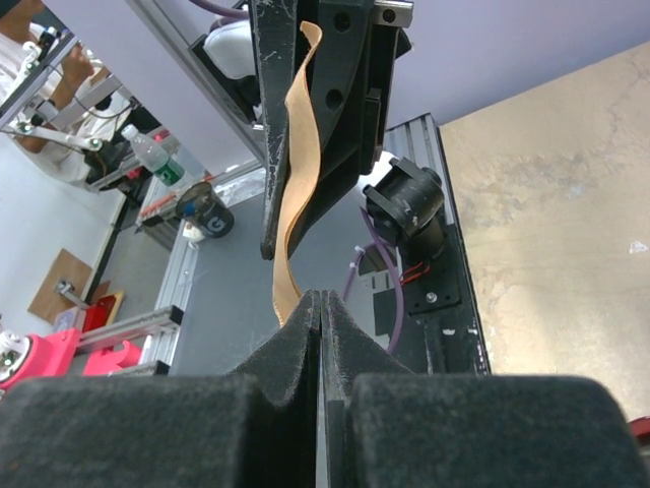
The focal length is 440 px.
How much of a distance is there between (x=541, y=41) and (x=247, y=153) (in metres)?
0.601

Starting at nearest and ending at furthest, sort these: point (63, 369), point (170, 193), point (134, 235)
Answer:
1. point (63, 369)
2. point (170, 193)
3. point (134, 235)

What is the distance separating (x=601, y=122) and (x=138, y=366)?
0.801m

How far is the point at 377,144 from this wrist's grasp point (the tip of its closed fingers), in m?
0.131

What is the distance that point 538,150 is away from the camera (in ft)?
2.042

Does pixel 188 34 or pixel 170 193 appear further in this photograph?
pixel 170 193

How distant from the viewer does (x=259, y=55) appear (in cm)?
20.7

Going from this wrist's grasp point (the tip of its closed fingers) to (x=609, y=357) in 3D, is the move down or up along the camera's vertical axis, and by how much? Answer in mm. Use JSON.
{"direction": "down", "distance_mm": 94}

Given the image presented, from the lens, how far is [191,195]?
2.819 feet

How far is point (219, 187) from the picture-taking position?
3.293 ft

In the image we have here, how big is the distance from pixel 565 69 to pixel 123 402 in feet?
2.732

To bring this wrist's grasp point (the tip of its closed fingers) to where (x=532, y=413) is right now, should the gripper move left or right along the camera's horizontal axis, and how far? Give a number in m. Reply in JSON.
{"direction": "right", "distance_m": 0.017}

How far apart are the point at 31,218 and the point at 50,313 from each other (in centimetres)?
57.2

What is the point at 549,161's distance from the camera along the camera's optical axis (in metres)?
0.603

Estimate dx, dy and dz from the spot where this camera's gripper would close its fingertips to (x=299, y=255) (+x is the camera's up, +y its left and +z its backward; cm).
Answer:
(-0.2, 4.2, -59.3)

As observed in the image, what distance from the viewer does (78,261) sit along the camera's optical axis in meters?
2.754

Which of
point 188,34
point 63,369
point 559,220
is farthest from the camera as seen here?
point 63,369

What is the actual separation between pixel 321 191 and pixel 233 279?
1.902 feet

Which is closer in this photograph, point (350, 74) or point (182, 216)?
point (350, 74)

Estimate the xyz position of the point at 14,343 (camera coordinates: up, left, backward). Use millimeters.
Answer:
(-186, 584, -817)

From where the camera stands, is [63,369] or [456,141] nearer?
[456,141]

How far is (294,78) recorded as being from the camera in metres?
0.207

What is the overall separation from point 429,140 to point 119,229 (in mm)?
2884

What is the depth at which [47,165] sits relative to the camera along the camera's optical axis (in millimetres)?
1605

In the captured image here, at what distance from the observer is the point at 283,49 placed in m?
0.204

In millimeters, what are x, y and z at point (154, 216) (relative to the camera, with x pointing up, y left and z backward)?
(76, 466, -1205)

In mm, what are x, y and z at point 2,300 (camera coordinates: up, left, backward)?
(-296, 1693, -2285)
